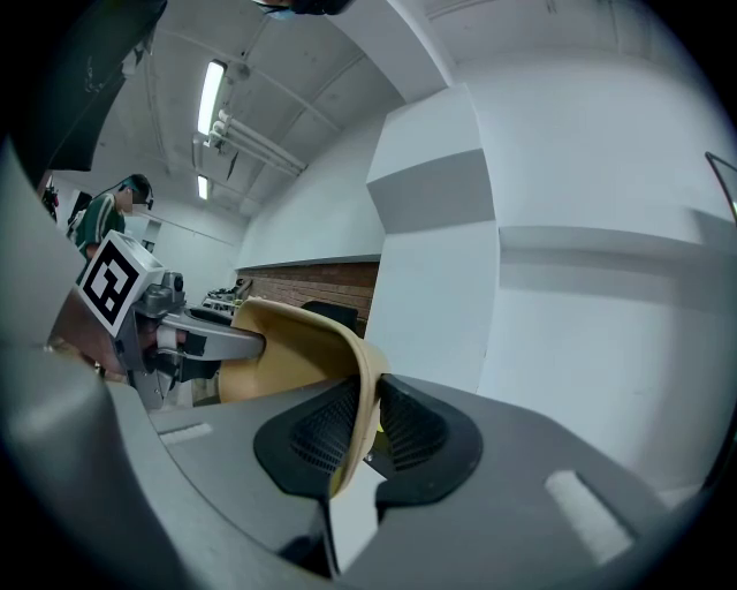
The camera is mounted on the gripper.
> Of the two, pixel (268, 362) and pixel (466, 331), which is closest to the camera?
pixel (268, 362)
> Of the two, pixel (419, 431) and pixel (296, 284), which is closest to the camera?
pixel (419, 431)
> Of the two, pixel (226, 218) and pixel (348, 443), which is closest to the camera?
pixel (348, 443)
